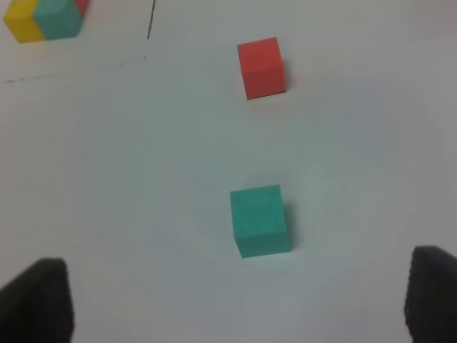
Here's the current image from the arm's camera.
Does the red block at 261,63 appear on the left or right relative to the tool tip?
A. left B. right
B. right
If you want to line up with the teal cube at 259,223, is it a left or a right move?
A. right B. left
A. right
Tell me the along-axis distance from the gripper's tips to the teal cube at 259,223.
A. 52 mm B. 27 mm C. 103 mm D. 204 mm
D. 204 mm
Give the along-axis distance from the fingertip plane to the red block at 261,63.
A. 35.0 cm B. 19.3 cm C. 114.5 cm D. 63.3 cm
A. 35.0 cm
